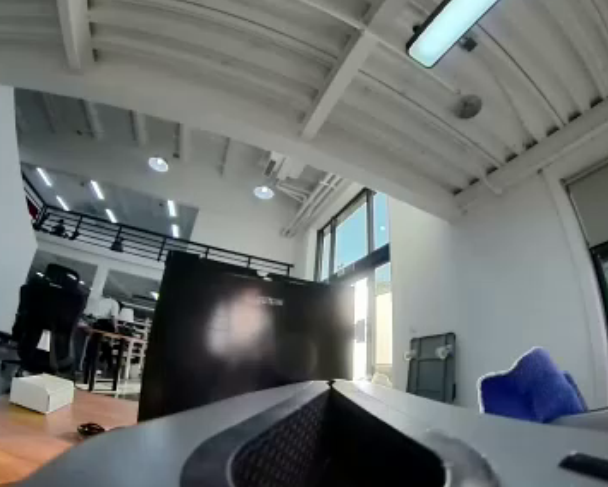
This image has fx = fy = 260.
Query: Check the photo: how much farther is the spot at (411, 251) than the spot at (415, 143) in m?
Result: 1.07
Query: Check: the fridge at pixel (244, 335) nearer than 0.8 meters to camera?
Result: Yes
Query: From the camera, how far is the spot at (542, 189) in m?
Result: 1.82
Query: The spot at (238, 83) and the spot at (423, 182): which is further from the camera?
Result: spot at (423, 182)
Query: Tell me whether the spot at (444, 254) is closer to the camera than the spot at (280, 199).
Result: Yes
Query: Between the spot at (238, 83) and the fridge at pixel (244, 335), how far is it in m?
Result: 2.02
